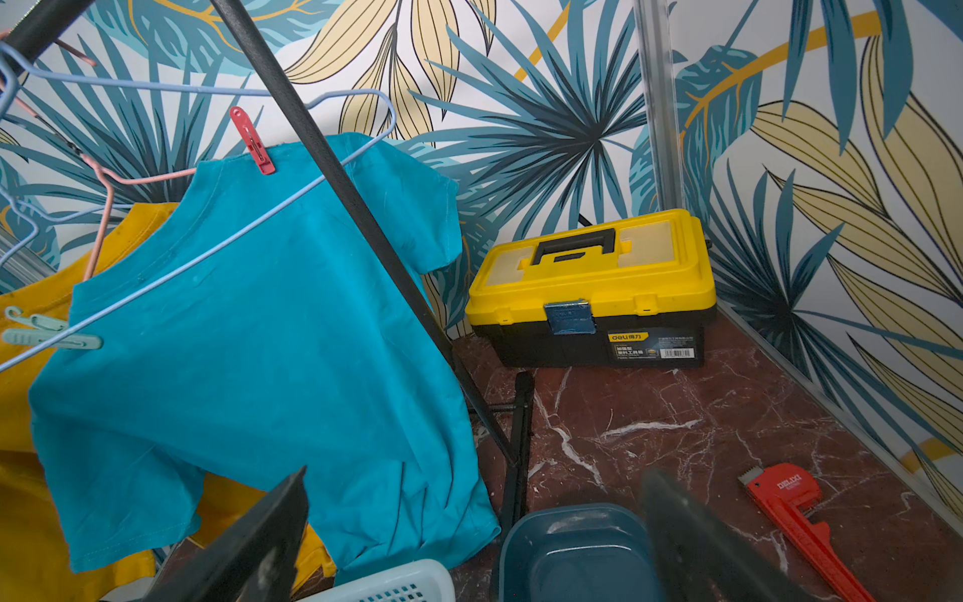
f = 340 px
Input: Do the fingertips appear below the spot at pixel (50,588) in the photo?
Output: no
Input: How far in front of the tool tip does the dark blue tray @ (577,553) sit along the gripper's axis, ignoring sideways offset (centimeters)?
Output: 16.7 cm
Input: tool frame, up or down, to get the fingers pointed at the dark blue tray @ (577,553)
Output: down
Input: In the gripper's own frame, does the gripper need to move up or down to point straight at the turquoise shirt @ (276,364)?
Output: down
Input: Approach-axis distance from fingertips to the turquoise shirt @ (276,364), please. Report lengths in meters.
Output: 0.249 m
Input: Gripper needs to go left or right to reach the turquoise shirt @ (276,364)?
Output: left
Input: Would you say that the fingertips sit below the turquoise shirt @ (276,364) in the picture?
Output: yes
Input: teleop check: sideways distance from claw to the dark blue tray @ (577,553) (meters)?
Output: 0.120 m right
